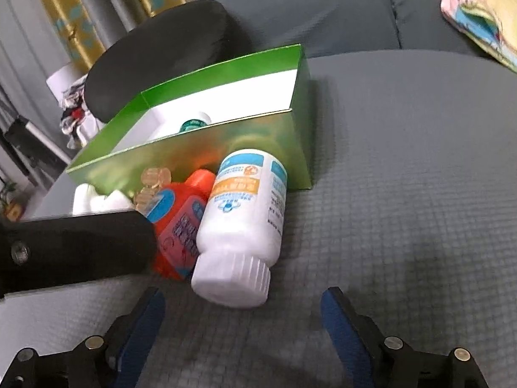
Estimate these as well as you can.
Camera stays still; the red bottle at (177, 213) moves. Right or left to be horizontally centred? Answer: right
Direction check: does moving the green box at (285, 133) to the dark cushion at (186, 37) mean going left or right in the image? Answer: left
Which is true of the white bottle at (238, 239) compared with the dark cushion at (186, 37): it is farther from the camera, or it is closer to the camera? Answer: closer
